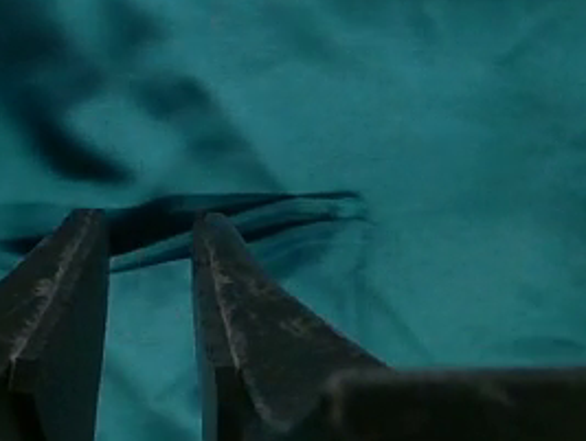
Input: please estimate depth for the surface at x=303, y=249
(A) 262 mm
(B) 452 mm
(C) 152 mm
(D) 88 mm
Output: (A) 262 mm
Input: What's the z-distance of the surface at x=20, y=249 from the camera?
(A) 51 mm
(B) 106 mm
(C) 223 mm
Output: (C) 223 mm
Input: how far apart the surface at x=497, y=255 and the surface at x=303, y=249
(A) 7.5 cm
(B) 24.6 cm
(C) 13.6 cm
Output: (A) 7.5 cm
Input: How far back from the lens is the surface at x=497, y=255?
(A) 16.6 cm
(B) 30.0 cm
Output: (B) 30.0 cm
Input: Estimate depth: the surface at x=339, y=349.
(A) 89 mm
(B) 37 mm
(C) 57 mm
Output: (A) 89 mm
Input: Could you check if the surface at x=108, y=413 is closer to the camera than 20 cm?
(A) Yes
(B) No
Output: (B) No
